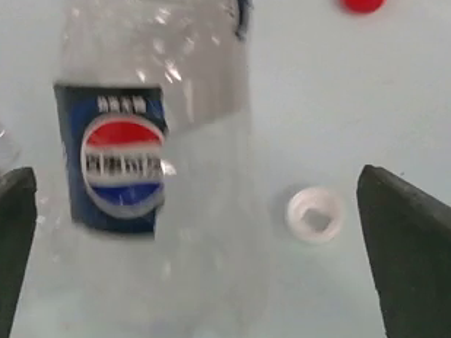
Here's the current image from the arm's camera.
(1) Suppose the image is mirrored so that its left and right trade places. Is the white cap @ (314, 210) then on the right or left side?
A. right
B. left
Solution: B
(2) Should a centred tool travel away from or towards the right side of the frame to grab the white cap @ (314, 210)?
A. away from
B. towards
Solution: B
